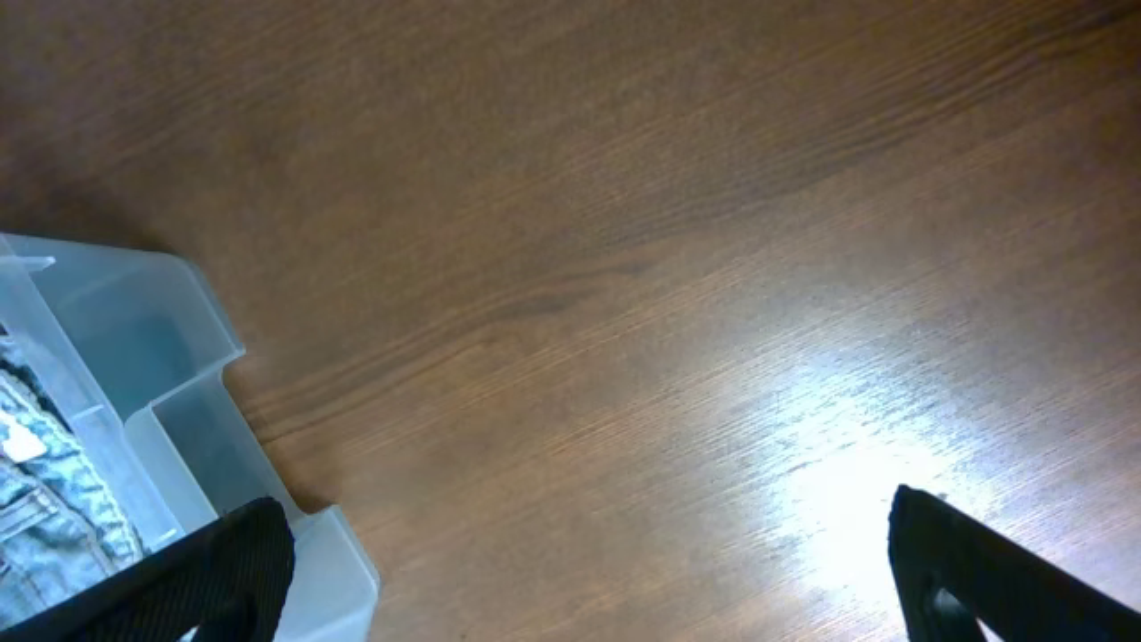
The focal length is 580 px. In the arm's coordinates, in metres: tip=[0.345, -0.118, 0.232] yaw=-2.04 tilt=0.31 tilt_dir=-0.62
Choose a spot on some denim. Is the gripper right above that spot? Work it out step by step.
Denim: pixel (68, 537)
Where the gripper would land: (547, 330)
Offset right in the picture ≈ -0.200 m
Offset up in the picture ≈ -0.074 m
Picture right, in the arm's axes = (cos(yaw), sin(yaw)) = (cos(-2.04), sin(-2.04)) = (-0.452, -0.892)
Picture up, in the arm's axes = (-sin(yaw), cos(yaw)) = (0.892, -0.452)
Move = offset right * picture right + offset up * picture up = -0.200 * (-0.452, -0.892) + (-0.074) * (0.892, -0.452) = (0.024, 0.212) m
New position = tip + move = (0.345, -0.118) + (0.024, 0.212) = (0.369, 0.094) m
Distance to move = sqrt(0.024^2 + 0.212^2) = 0.213 m
Lined up (within 0.02 m)? 0.213 >= 0.02, so no
